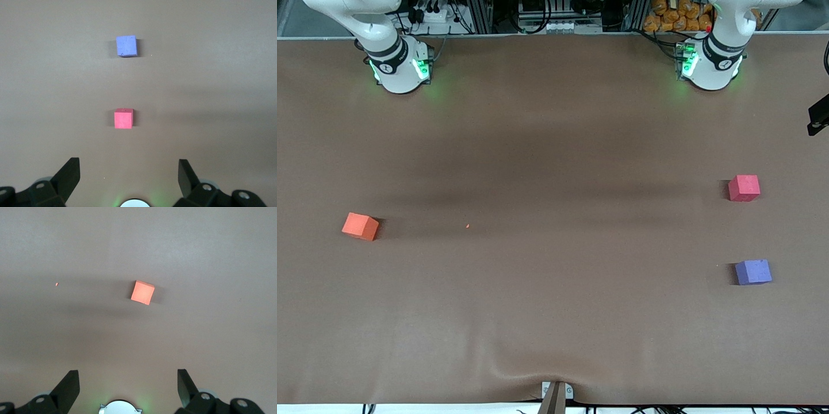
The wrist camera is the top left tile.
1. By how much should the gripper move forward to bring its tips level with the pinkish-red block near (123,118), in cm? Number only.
42.0
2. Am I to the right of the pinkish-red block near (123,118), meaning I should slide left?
yep
